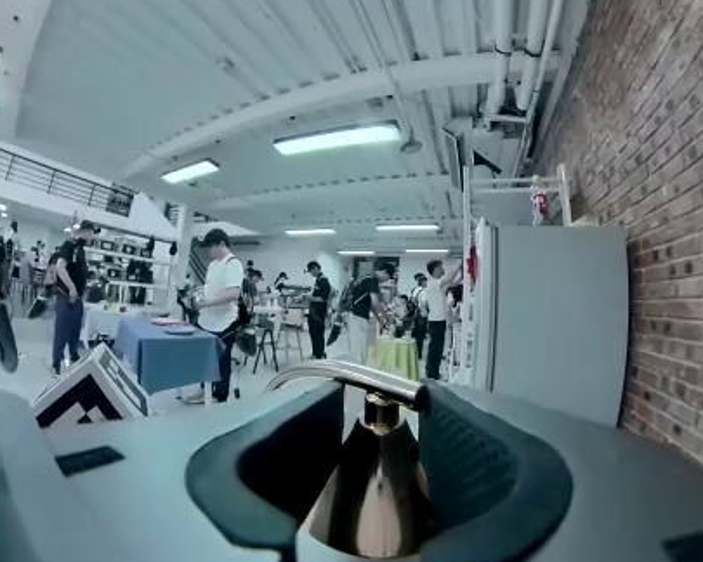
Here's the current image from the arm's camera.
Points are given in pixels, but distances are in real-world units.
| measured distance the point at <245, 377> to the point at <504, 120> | 12.9 feet |
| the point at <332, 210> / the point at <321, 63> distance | 8.1 feet |
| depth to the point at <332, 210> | 13.3 feet |
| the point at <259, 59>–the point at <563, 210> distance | 8.0 feet |
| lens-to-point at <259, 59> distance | 5.3 feet |
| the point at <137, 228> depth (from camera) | 12.7 feet |
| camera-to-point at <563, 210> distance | 3.8 feet |
